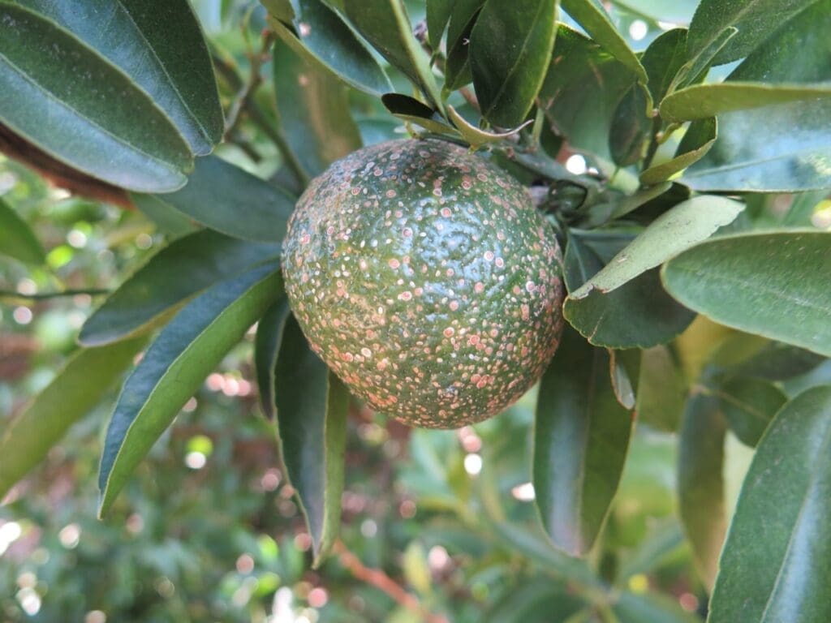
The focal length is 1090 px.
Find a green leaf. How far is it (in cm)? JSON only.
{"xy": [180, 371], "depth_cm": 24.2}
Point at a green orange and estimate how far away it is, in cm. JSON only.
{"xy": [424, 281], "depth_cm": 22.7}
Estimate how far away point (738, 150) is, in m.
0.250
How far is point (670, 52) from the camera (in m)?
0.233
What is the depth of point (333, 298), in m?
0.232
